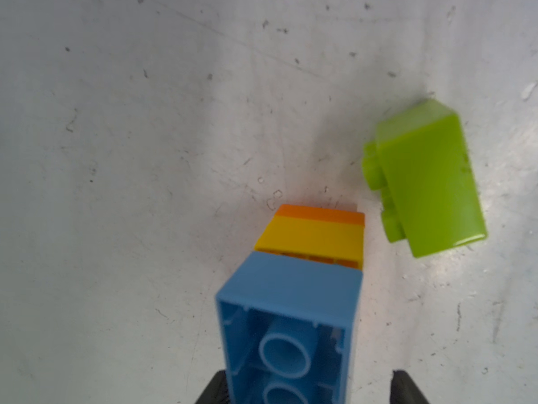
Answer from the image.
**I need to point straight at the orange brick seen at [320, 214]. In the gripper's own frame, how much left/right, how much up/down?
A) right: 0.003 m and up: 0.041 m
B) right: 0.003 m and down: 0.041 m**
A)

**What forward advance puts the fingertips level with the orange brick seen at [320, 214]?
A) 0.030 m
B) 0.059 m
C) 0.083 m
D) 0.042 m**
A)

